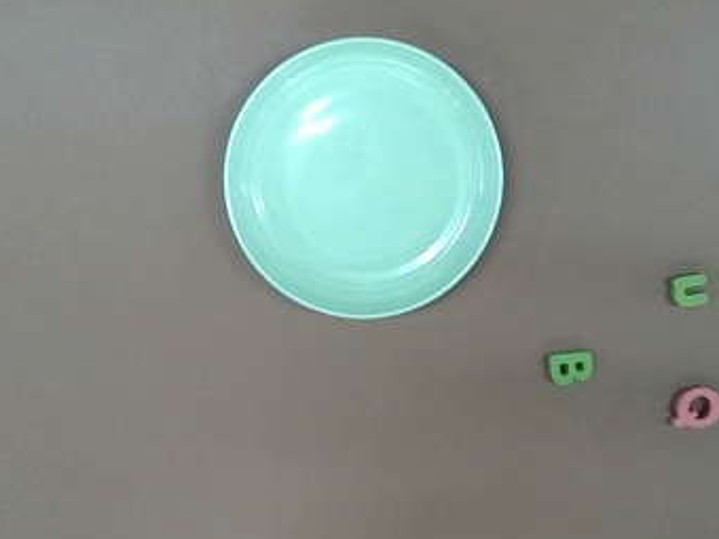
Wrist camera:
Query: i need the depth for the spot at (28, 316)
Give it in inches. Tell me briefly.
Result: Approximately 25.2 inches.
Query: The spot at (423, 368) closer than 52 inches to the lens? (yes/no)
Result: yes
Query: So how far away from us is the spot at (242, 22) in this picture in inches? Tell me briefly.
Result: I'd say 23.6 inches.
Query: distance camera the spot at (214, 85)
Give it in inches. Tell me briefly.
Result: It's 23.9 inches away.
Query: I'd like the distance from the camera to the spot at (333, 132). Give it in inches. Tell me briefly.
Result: Around 23.9 inches.
